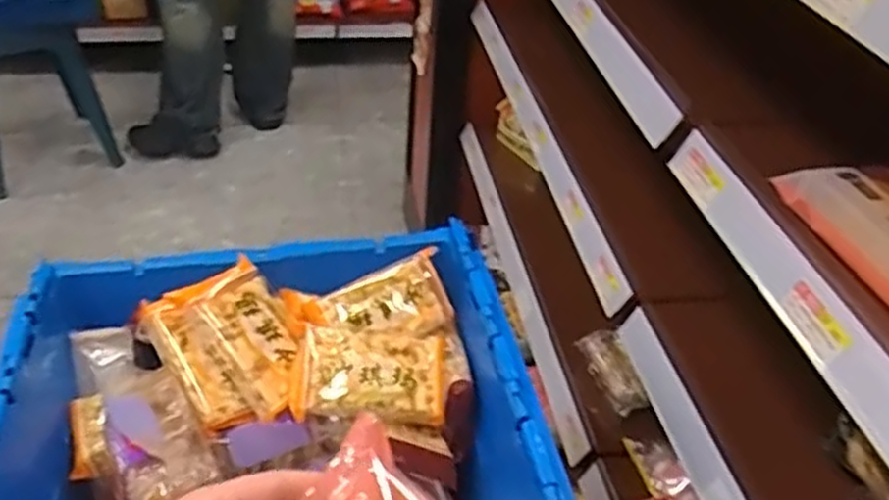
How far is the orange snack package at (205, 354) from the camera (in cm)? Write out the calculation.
Edges: (186, 286), (273, 419)
True size ≈ 13.7 cm
Size in the image = √((273 - 186)² + (419 - 286)²) = 159 px
Focal length ≈ 780 px
Depth = focal length · true size / size in the image = 780 · 13.7 / 159 = 67.2 cm
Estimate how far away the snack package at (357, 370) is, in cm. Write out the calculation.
Edges: (297, 369), (445, 380)
True size ≈ 12.8 cm
Size in the image = √((445 - 297)² + (380 - 369)²) = 148 px
Depth = focal length · true size / size in the image = 780 · 12.8 / 148 = 67.5 cm
